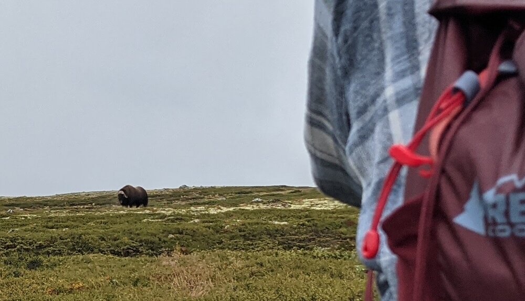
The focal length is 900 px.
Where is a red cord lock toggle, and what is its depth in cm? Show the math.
Pixel: (408, 157)
Opposite edges: (389, 150), (431, 164)
Apparent size = sqrt((431 - 389)**2 + (164 - 150)**2) = 44 px
Physical size ~ 2.9 cm
Depth = focal length * physical size / apparent size = 900 * 2.9 / 44 = 59.3 cm
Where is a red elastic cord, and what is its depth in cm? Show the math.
Pixel: (409, 160)
Opposite edges: (362, 251), (452, 86)
Apparent size = sqrt((452 - 362)**2 + (251 - 86)**2) = 188 px
Physical size ~ 12.6 cm
Depth = focal length * physical size / apparent size = 900 * 12.6 / 188 = 60.3 cm
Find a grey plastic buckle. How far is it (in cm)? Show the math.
Pixel: (468, 85)
Opposite edges: (467, 104), (469, 70)
Apparent size = sqrt((469 - 467)**2 + (104 - 70)**2) = 34 px
Physical size ~ 2.3 cm
Depth = focal length * physical size / apparent size = 900 * 2.3 / 34 = 60.9 cm
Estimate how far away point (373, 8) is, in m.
0.798
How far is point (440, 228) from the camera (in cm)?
58.3
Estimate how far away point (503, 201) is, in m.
0.557
